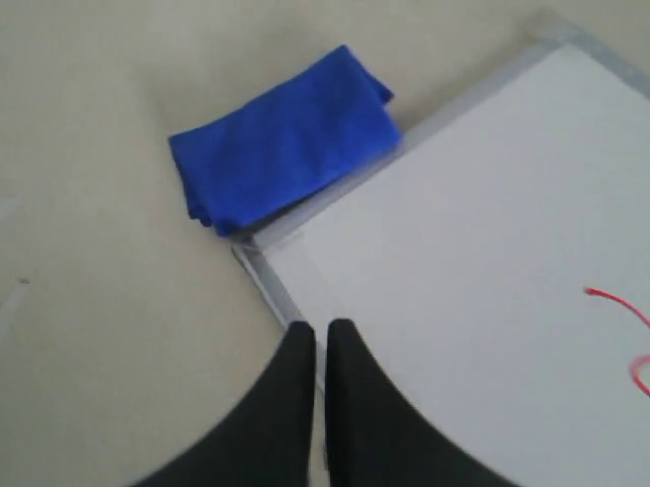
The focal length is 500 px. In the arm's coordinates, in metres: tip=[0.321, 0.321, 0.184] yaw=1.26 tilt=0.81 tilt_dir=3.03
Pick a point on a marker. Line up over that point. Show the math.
Marker: pixel (642, 317)
Going straight down, the gripper lands at: (379, 414)
Gap right in the picture ≈ 0.148 m
Gap up in the picture ≈ 0.052 m
Picture right, in the arm's axes = (cos(yaw), sin(yaw)) = (cos(1.26), sin(1.26)) = (0.306, 0.952)
Picture up, in the arm's axes = (-sin(yaw), cos(yaw)) = (-0.952, 0.306)
Move = gap right × picture right + gap up × picture up = 0.148 × (0.306, 0.952) + 0.052 × (-0.952, 0.306) = (-0.004, 0.157) m
New position = tip + move = (0.321, 0.321) + (-0.004, 0.157) = (0.317, 0.478) m
Distance to move = √((-0.004)² + 0.157²) = 0.157 m
Lined up to begin with (within 0.02 m)? 0.157 ≥ 0.02, so no
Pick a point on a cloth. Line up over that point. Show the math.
Cloth: pixel (285, 138)
Going straight down, the gripper lands at: (379, 414)
Gap right in the picture ≈ -0.054 m
Gap up in the picture ≈ 0.169 m
Picture right, in the arm's axes = (cos(yaw), sin(yaw)) = (cos(1.26), sin(1.26)) = (0.306, 0.952)
Picture up, in the arm's axes = (-sin(yaw), cos(yaw)) = (-0.952, 0.306)
Move = gap right × picture right + gap up × picture up = -0.054 × (0.306, 0.952) + 0.169 × (-0.952, 0.306) = (-0.177, 0.000) m
New position = tip + move = (0.321, 0.321) + (-0.177, 0.000) = (0.144, 0.321) m
Distance to move = √((-0.177)² + 0.000²) = 0.177 m
Lined up to begin with (within 0.02 m)? 0.177 ≥ 0.02, so no
